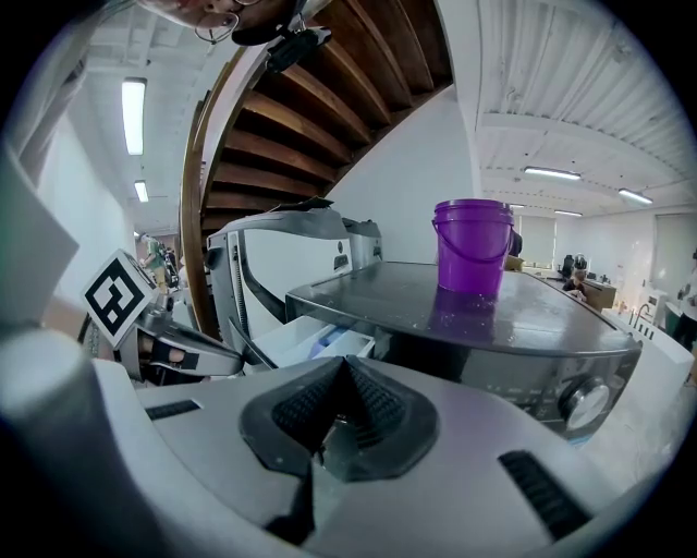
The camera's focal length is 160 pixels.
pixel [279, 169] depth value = 1.3 m.
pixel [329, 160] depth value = 1.5 m.
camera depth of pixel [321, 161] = 1.5 m.
